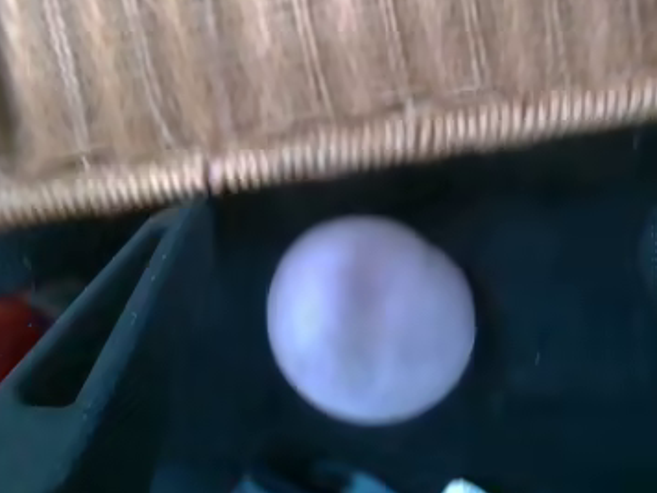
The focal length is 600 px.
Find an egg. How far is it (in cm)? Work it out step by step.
Position in the image: (371, 312)
Endpoints: (370, 216), (370, 423)
Size in pixels = 423 − 216 = 207 px
Actual size ≈ 6.7 cm
Depth = focal length × actual size ÷ size in pixels = 600 × 6.7 ÷ 207 = 19.4 cm
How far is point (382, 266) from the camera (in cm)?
18.1
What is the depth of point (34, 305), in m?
0.224
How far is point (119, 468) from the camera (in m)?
0.081
